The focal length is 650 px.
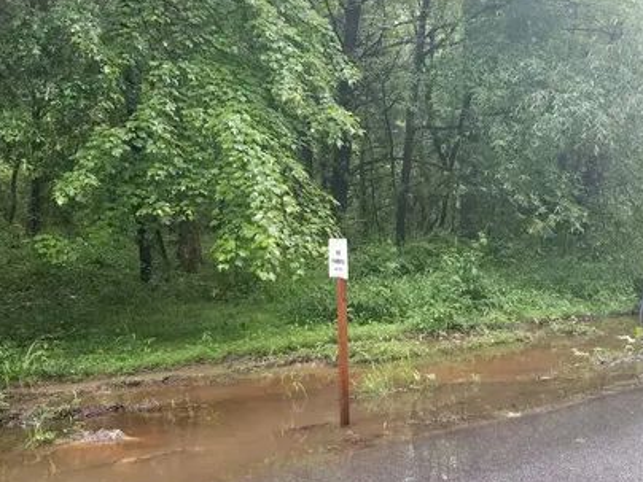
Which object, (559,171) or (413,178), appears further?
(413,178)

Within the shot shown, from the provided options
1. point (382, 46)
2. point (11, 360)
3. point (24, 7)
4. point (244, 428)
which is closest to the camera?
point (244, 428)

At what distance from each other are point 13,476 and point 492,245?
32.1 ft

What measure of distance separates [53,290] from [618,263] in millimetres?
10210

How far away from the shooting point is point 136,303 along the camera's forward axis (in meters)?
10.9

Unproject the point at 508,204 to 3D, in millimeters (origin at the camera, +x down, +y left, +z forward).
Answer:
(-743, -3788, 12906)

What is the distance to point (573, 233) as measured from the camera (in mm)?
12600

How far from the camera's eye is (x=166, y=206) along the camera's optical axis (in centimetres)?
752

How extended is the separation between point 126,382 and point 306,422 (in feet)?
8.01

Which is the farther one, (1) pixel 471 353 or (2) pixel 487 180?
(2) pixel 487 180

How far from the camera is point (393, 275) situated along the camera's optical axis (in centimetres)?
1152

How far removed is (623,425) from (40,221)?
14.0 meters

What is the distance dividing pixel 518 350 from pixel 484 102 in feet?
15.5

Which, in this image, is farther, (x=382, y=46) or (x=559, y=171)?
(x=382, y=46)

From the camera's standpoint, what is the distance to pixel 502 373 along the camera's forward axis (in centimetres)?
780

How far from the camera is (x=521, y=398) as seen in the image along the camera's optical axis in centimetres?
682

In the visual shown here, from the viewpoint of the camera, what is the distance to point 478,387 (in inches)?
285

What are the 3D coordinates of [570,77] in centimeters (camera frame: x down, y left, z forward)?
(-273, -414, 1050)

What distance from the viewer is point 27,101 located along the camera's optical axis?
816 centimetres

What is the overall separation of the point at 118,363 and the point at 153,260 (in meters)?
6.15

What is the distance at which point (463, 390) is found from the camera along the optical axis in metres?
7.15

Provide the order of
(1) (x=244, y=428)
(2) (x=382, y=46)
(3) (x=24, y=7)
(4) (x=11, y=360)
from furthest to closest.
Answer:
(2) (x=382, y=46)
(3) (x=24, y=7)
(4) (x=11, y=360)
(1) (x=244, y=428)

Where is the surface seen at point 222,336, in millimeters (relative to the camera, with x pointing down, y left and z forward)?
(1327, 1381, 9104)
